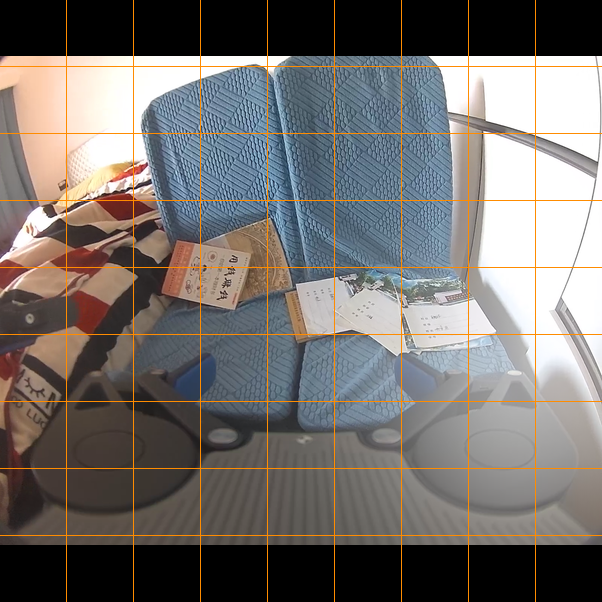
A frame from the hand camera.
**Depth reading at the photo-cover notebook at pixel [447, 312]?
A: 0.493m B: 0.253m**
A

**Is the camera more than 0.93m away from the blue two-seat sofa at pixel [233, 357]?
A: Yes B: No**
B

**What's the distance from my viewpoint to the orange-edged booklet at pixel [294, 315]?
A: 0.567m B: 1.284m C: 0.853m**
A

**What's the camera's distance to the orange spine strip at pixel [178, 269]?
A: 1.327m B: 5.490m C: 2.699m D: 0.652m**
D

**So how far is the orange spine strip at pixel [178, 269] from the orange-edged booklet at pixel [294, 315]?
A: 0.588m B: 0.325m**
B

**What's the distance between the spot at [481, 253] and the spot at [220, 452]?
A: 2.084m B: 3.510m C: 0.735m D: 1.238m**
C

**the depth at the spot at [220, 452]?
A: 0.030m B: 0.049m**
B

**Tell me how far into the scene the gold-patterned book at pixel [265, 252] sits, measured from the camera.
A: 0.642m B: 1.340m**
A

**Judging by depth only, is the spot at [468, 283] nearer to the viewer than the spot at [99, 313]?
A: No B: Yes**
A

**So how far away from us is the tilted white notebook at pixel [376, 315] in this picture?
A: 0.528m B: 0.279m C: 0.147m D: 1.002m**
A

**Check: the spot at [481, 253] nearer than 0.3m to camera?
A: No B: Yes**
A

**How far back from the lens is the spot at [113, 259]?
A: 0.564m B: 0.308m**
A

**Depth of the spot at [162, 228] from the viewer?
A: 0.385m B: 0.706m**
B

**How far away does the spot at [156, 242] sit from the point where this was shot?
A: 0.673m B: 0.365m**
A

